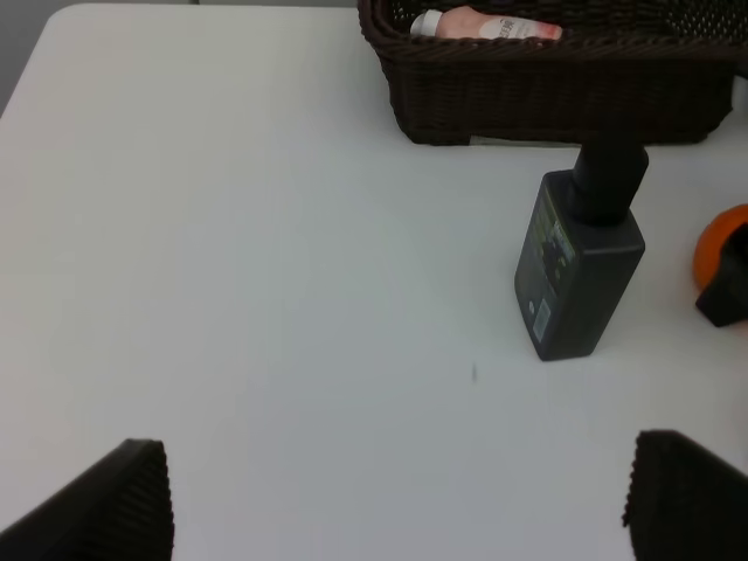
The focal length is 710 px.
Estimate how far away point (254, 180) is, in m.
0.534
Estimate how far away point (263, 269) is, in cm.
47.8
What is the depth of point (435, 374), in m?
0.427
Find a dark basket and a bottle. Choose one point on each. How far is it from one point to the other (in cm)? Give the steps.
Dark basket: pixel (639, 67), depth ~ 46.6 cm
Bottle: pixel (582, 250), depth ~ 35.5 cm
Gap in the image plane ~ 14.1 cm
Depth gap = 46.6 - 35.5 = 11.1 cm
Straight-line distance = sqrt(gap in the image plane**2 + depth gap**2) = sqrt(14.1**2 + 11.1**2) = 17.9 cm
